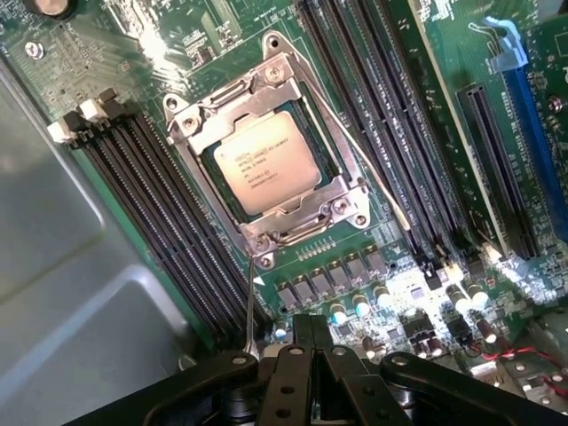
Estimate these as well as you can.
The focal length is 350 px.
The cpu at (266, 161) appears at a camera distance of 6.6 inches.
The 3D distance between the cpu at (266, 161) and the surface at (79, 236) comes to 3.9 inches.
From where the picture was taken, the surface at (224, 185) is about 7.1 inches away.
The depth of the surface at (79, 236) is 6.6 inches.
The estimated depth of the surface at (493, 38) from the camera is 5.9 inches.
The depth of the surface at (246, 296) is 7.8 inches.
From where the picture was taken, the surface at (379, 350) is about 8.1 inches away.
